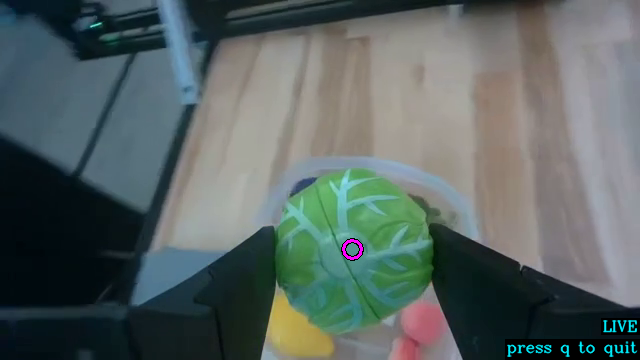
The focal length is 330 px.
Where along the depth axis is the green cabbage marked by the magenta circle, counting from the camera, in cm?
8.8 cm
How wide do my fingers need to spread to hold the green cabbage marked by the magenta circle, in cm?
4.7 cm
